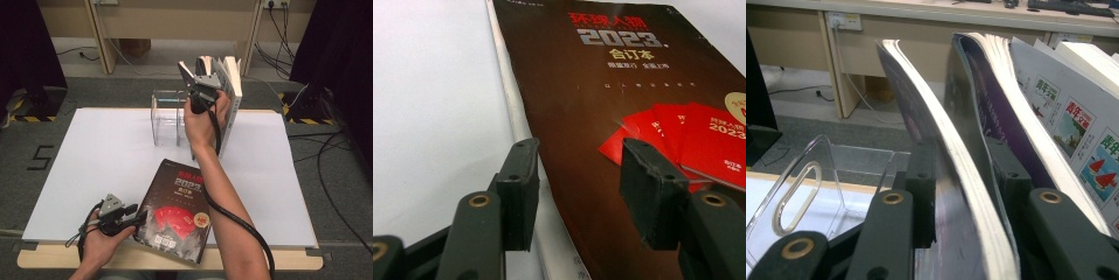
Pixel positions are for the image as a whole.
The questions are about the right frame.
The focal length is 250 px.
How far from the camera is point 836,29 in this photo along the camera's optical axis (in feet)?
4.576

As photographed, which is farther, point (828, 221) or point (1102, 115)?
point (828, 221)

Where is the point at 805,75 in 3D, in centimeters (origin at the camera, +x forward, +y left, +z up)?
(221.2, 110.2, 56.4)

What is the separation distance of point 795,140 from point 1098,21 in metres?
1.764

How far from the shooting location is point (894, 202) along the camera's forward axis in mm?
66

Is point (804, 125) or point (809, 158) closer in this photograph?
point (809, 158)

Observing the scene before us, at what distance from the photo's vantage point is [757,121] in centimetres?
134.8

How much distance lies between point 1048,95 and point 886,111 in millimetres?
1735

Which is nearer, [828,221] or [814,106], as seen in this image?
[828,221]

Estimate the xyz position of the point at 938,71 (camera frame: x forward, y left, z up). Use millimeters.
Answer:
(1475, -38, 396)

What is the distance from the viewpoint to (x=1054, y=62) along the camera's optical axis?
0.518 ft

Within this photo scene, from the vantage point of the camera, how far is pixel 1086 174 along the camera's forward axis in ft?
0.450

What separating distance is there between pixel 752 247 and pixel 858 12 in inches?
53.68

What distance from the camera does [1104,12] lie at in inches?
53.09

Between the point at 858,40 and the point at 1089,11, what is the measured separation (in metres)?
1.266

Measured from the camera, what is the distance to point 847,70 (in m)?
1.550

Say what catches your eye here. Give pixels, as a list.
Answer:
- upright magazine [944, 175]

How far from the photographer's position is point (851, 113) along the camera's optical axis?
5.872 feet
